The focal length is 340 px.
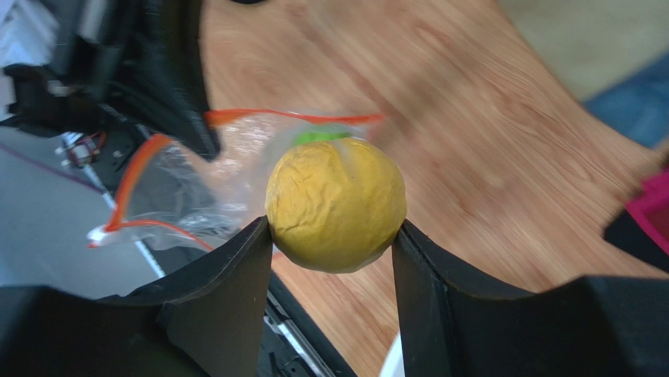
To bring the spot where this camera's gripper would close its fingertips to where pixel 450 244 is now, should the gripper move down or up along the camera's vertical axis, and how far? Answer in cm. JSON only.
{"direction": "down", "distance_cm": 5.1}

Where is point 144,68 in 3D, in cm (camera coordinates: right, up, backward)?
(-11.5, 7.3, -20.6)

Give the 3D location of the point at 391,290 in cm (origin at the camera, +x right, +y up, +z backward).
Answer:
(7.7, -13.0, -42.5)

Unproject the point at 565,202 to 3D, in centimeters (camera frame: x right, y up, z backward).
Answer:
(25.5, -1.7, -36.1)

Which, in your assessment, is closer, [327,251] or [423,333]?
[423,333]

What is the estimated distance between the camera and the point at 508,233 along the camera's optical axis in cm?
38.0

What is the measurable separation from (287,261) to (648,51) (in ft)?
1.41

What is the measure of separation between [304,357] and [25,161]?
643 millimetres

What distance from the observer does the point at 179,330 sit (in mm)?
60

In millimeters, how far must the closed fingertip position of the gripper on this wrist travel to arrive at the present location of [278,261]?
345

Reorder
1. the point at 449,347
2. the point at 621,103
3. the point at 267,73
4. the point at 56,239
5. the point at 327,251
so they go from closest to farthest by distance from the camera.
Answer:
the point at 449,347 < the point at 327,251 < the point at 621,103 < the point at 267,73 < the point at 56,239

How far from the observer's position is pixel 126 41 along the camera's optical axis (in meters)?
0.18

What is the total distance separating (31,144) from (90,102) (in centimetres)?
21.0

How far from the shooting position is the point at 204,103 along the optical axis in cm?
22.5

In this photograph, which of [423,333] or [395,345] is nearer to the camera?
[423,333]

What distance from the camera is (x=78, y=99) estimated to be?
519 millimetres

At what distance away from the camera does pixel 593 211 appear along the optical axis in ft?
1.16

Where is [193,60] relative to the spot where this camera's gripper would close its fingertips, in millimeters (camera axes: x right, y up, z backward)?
(-84, 96, -58)

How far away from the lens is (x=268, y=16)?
0.47 m

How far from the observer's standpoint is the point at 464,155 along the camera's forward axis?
0.39 metres

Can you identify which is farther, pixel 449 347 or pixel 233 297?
pixel 233 297

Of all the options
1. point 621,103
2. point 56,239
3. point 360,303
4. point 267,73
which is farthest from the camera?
point 56,239

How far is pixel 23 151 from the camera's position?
25.15 inches

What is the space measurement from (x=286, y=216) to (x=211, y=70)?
1.473 feet

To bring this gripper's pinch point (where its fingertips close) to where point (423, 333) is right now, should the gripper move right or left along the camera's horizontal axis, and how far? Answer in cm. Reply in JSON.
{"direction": "right", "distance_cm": 2.6}

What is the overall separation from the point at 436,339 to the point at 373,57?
39.9 centimetres

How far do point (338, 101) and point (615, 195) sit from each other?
12.73 inches
